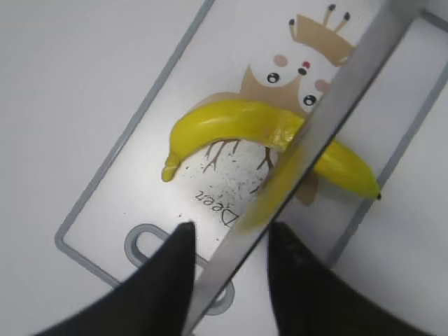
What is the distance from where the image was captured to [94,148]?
1.057 ft

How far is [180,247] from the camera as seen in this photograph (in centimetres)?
9.7

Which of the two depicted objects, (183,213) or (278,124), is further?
(183,213)

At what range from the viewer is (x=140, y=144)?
31.7cm

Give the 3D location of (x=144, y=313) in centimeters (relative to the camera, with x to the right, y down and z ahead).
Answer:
(-1.6, 3.0, 6.8)

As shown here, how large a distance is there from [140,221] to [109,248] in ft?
0.123

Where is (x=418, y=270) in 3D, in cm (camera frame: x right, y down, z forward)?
(17.3, 10.2, 31.2)

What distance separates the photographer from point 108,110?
322 millimetres

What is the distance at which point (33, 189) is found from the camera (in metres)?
0.325

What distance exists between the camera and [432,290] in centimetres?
31.2

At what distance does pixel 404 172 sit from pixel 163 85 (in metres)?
0.233

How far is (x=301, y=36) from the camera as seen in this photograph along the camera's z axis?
0.312 meters

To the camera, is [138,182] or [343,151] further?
[138,182]

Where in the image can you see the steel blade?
(308, 140)

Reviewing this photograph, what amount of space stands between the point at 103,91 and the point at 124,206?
0.109 m

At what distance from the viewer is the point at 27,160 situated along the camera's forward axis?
0.325 m

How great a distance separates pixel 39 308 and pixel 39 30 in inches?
10.24
